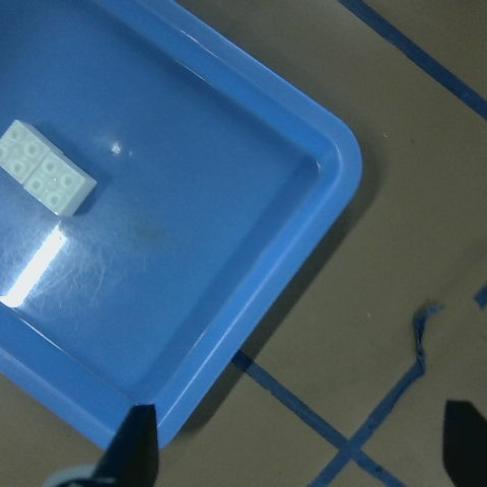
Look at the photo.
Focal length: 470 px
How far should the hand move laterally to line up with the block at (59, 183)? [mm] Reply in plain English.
Measured left/right from the fingertips, the block at (59, 183) sits 150 millimetres left.

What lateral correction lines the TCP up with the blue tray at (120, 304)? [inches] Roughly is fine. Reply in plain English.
The lateral move that lines the hand up with the blue tray at (120, 304) is 5 inches left.

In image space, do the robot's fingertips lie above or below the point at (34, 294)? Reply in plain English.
The robot's fingertips appear below the point at (34, 294) in the 2D image.

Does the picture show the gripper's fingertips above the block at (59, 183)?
No.

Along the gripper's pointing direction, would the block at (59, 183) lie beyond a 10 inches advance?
no

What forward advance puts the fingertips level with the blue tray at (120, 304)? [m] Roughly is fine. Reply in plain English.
Along the gripper's pointing direction, the blue tray at (120, 304) lies ahead of the fingertips by 0.18 metres.

